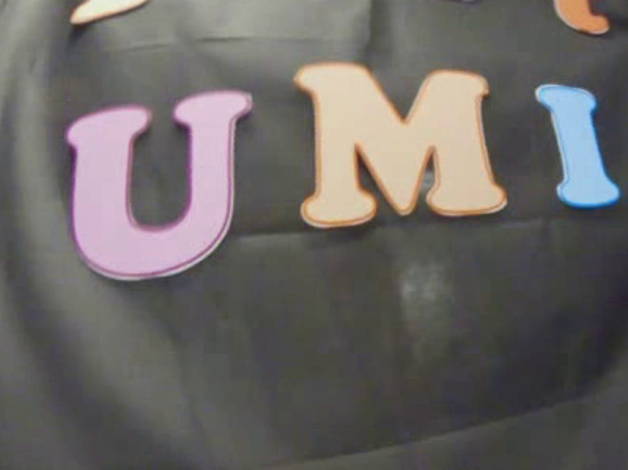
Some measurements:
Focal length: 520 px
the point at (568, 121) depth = 0.92 metres
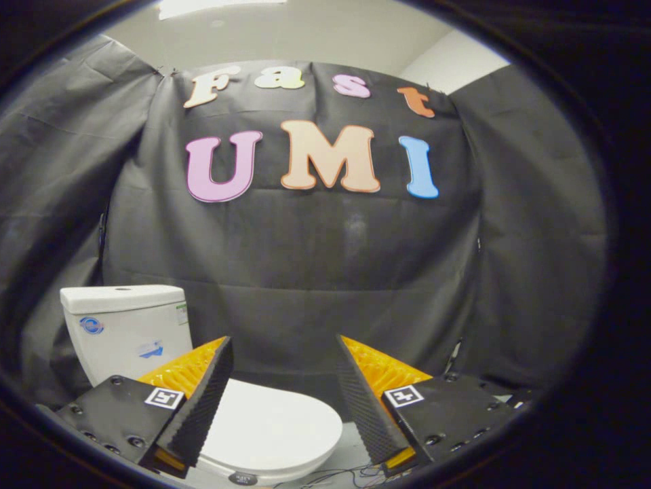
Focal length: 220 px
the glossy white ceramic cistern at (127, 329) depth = 0.29 metres
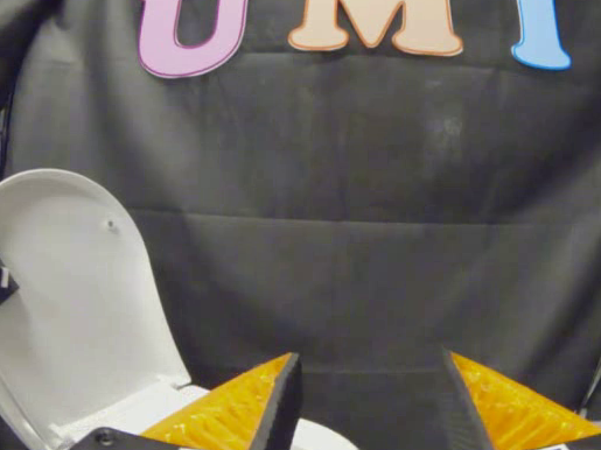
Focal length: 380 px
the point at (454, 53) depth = 0.63 metres
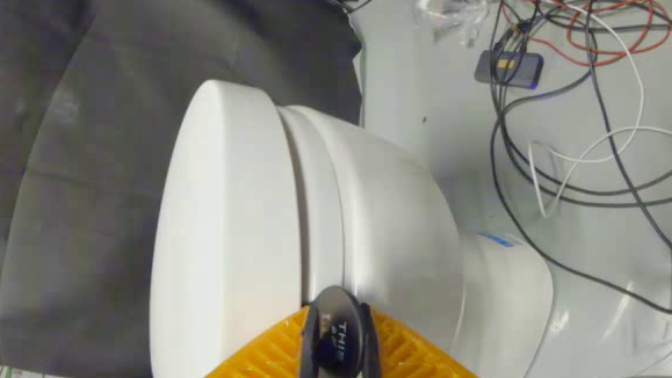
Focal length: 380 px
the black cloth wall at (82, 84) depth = 0.59 metres
